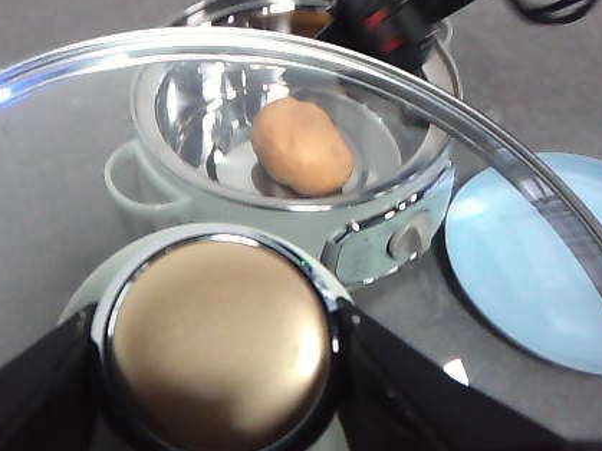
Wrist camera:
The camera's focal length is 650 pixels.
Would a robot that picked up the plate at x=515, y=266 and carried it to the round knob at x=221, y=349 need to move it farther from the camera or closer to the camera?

closer

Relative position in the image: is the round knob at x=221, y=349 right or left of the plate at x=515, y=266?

left

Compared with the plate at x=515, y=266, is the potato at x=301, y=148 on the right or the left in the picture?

left

